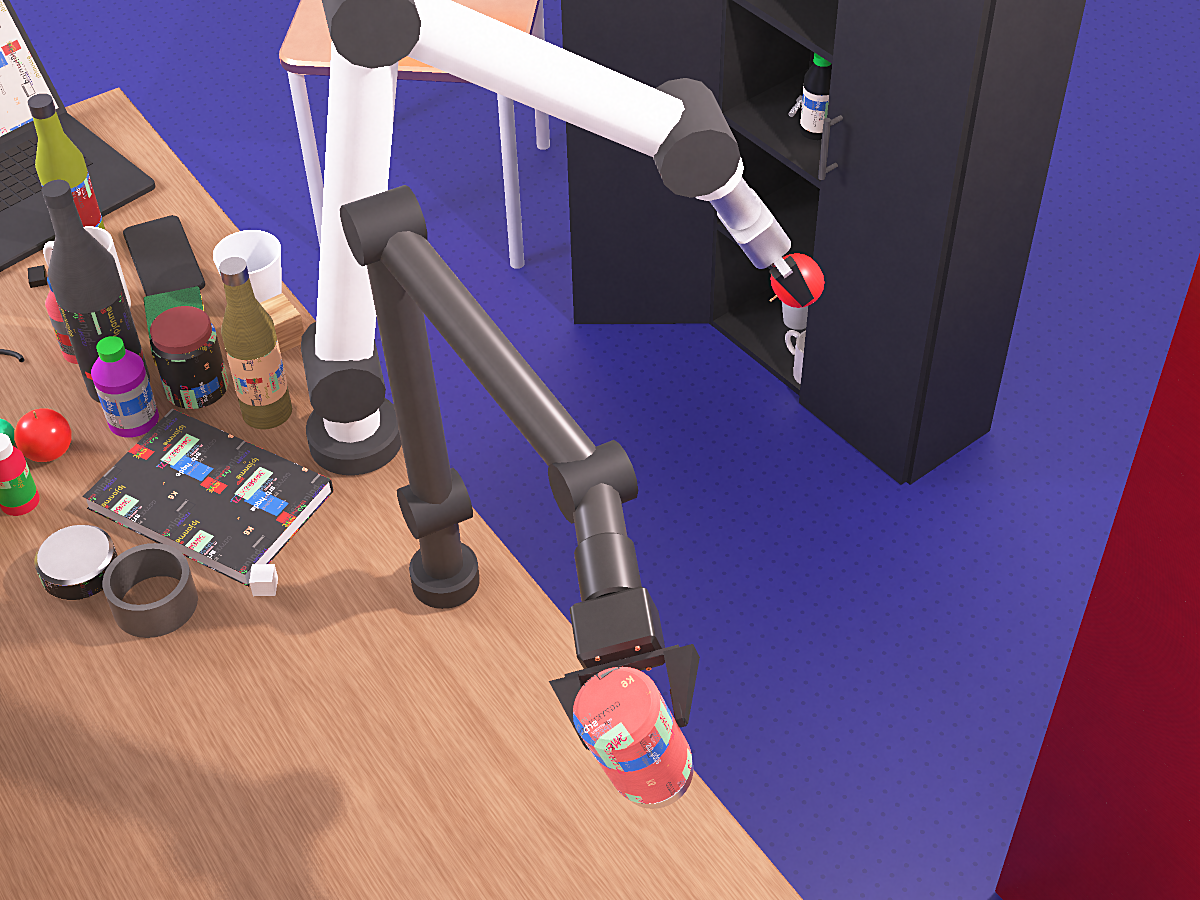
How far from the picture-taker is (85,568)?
1.81 meters

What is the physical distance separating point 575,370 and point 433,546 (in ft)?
4.50

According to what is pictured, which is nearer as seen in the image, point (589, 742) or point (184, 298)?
point (589, 742)

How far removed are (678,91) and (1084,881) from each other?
1151 mm

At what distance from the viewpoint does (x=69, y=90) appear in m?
3.72

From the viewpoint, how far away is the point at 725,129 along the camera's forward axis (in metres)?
1.68

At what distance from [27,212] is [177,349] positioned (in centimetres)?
46.9

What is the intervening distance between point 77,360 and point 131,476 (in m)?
0.18

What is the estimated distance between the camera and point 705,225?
9.828 feet

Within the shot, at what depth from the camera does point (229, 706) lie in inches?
68.21

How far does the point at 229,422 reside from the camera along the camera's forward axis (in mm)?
2007

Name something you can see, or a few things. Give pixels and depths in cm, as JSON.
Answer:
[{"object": "jar", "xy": [634, 737], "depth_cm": 126.8}]

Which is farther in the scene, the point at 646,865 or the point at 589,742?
the point at 646,865

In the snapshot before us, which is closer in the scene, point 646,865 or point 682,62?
point 646,865

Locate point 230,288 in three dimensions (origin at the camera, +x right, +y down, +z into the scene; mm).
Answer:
(-408, -178, 1855)

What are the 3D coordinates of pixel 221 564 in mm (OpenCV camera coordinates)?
(-414, 125, 1839)

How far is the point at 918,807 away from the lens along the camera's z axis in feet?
8.10

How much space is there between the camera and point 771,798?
2.48 m
